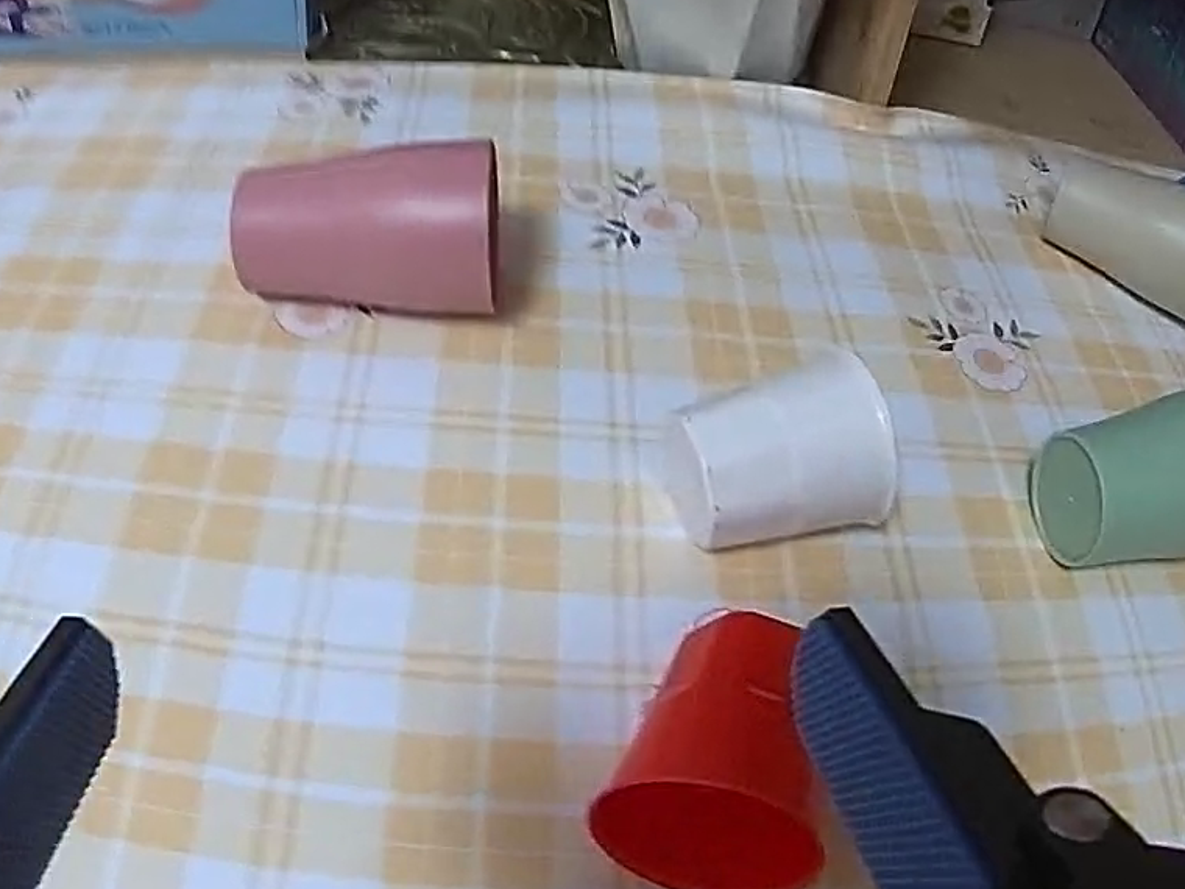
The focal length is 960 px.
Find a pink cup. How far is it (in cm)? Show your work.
Pixel: (371, 226)
Opposite edges: (365, 148), (365, 309)
Span in pixels = 309 - 148 = 161 px
Physical span ≈ 6.5 cm
Distance from the camera = focal length × physical span / span in pixels = 960 × 6.5 / 161 = 38.8 cm
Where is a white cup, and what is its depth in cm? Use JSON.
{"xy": [785, 453], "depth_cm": 29.8}
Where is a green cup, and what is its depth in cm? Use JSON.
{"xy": [1159, 476], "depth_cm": 28.6}
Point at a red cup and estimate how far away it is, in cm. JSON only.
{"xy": [707, 772], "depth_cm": 21.2}
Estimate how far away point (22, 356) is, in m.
0.38
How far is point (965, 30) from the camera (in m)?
0.69
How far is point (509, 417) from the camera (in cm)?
36.9
